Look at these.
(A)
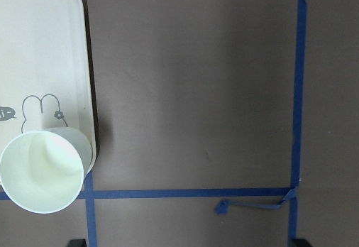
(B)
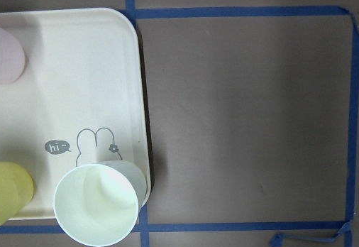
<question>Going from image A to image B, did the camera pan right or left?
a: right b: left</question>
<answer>b</answer>
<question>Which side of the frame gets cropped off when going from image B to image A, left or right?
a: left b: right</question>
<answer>a</answer>
